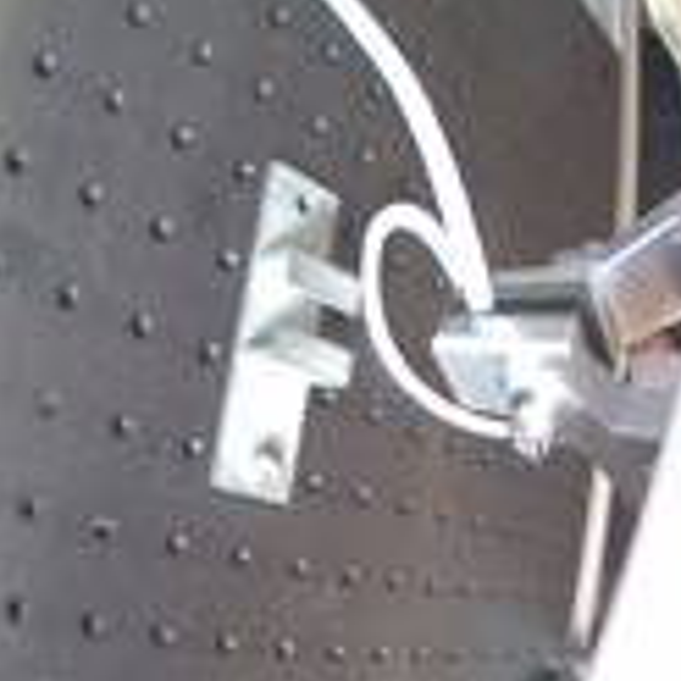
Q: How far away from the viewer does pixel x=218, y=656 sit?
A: Looks like 0.195 m.
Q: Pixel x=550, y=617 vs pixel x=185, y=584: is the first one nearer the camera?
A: No.
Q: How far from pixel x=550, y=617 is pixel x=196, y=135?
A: Somewhere around 0.280 m.
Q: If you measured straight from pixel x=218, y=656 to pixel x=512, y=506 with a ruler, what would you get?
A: approx 0.167 m
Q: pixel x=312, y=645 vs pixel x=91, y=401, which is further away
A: Probably pixel x=312, y=645.
